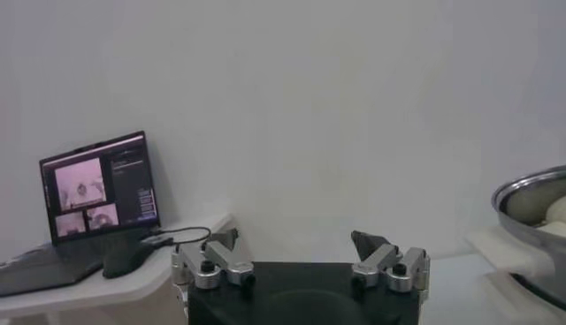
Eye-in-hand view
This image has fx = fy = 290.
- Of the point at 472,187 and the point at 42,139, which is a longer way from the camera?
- The point at 42,139
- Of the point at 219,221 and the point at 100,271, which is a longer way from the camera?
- The point at 219,221
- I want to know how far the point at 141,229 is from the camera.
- 72.6 cm
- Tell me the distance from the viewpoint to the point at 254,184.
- 72.3 cm
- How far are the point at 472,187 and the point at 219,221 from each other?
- 57.0 cm
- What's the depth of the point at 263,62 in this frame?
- 68.1 cm
